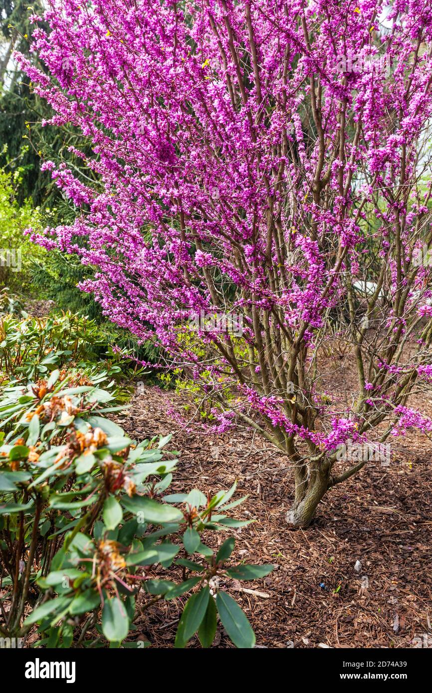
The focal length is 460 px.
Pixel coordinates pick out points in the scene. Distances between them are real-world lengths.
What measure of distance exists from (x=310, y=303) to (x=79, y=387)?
4.36 ft

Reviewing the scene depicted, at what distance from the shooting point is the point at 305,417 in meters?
2.90

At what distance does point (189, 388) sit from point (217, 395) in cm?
52

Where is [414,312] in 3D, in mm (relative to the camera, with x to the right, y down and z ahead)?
(1357, -230, 3178)

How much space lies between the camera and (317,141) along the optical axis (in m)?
3.25

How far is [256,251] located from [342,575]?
1859mm

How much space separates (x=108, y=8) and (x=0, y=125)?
9530 millimetres

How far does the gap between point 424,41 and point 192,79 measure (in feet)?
4.48

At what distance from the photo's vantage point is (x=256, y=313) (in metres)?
2.73

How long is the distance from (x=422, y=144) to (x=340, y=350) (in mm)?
3371

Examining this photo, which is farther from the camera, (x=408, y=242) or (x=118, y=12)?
(x=408, y=242)

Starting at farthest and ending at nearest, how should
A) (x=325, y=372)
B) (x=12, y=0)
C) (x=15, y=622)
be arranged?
(x=12, y=0)
(x=325, y=372)
(x=15, y=622)

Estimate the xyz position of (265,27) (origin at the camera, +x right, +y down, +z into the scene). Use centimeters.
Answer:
(28, -182, 265)

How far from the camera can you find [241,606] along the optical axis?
230 cm

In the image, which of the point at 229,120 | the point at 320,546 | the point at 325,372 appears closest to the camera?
the point at 229,120

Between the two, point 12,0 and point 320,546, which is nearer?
point 320,546

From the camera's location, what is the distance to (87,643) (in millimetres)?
1522

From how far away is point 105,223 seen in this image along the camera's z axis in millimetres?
3012

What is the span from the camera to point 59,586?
52.6 inches

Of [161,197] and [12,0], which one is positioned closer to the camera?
[161,197]

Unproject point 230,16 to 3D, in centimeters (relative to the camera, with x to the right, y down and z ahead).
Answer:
(8, -176, 248)

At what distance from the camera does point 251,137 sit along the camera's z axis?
7.95ft

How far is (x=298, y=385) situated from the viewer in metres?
2.90
